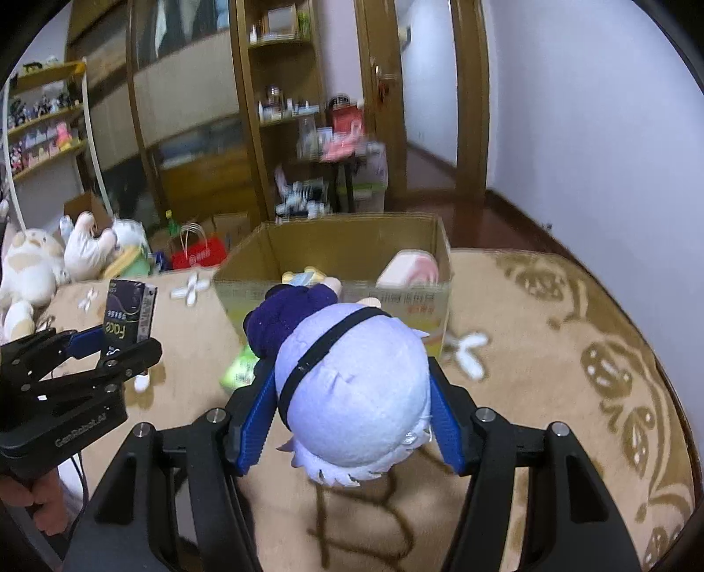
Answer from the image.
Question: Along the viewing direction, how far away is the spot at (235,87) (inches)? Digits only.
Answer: 36.6

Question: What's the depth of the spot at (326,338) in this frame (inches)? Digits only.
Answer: 3.8

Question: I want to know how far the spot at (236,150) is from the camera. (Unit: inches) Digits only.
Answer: 47.2

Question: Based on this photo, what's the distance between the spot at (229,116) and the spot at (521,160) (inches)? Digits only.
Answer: 68.0

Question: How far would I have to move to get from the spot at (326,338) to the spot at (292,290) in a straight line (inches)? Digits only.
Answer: 1.7

